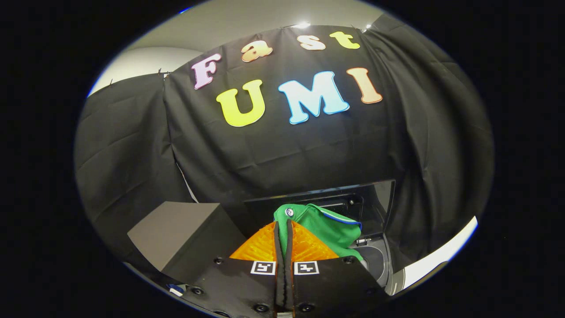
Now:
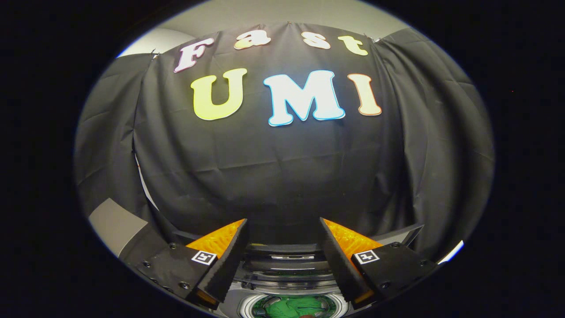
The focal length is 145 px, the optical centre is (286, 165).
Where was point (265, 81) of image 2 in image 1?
[279, 88]
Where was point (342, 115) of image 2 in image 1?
[347, 107]
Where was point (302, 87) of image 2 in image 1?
[310, 89]
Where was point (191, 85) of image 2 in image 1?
[217, 99]
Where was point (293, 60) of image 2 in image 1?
[297, 66]
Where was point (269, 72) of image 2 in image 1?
[280, 79]
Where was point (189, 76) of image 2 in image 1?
[211, 91]
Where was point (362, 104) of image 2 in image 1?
[364, 95]
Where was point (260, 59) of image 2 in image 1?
[269, 69]
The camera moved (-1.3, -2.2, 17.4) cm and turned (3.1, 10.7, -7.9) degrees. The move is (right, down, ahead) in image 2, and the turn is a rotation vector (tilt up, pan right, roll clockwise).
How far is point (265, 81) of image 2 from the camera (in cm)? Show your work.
Match in image 1: (279, 88)
Lens distortion: too large to triangulate
Estimated depth ≈ 59.6 cm
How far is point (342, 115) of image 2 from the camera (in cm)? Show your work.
Match in image 1: (347, 107)
Lens distortion: too large to triangulate
Estimated depth ≈ 63.2 cm
